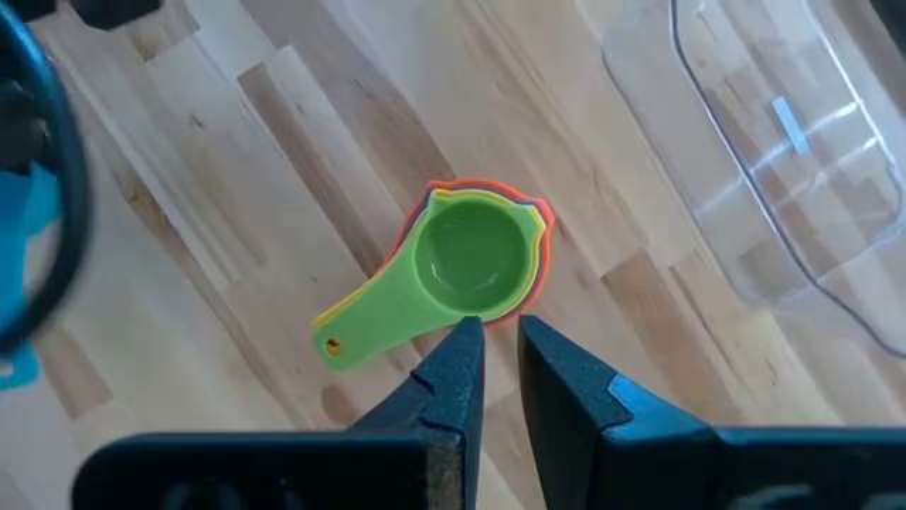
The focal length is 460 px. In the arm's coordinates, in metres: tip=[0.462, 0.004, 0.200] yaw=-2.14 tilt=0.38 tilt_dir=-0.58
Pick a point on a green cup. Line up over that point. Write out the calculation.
Green cup: at (474, 262)
Where the gripper would land: (479, 295)
Error right in the picture ≈ -0.002 m
Error up in the picture ≈ 0.019 m
Picture right, in the arm's axes = (cos(yaw), sin(yaw)) = (cos(-2.14), sin(-2.14)) = (-0.539, -0.842)
Picture up, in the arm's axes = (-sin(yaw), cos(yaw)) = (0.842, -0.539)
Move = error right × picture right + error up × picture up = -0.002 × (-0.539, -0.842) + 0.019 × (0.842, -0.539) = (0.017, -0.009) m
New position = tip + move = (0.462, 0.004) + (0.017, -0.009) = (0.479, -0.005) m
Distance to move = √(0.017² + (-0.009)²) = 0.019 m
Lined up already (within 0.02 m)? 0.019 < 0.02, so yes
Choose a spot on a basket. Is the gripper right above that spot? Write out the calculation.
Basket: at (793, 156)
Where the gripper would land: (479, 295)
Error right in the picture ≈ 0.228 m
Error up in the picture ≈ 0.096 m
Picture right, in the arm's axes = (cos(yaw), sin(yaw)) = (cos(-2.14), sin(-2.14)) = (-0.539, -0.842)
Picture up, in the arm's axes = (-sin(yaw), cos(yaw)) = (0.842, -0.539)
Move = error right × picture right + error up × picture up = 0.228 × (-0.539, -0.842) + 0.096 × (0.842, -0.539) = (-0.042, -0.244) m
New position = tip + move = (0.462, 0.004) + (-0.042, -0.244) = (0.420, -0.240) m
Distance to move = √((-0.042)² + (-0.244)²) = 0.248 m
Lined up (within 0.02 m)? 0.248 ≥ 0.02, so no
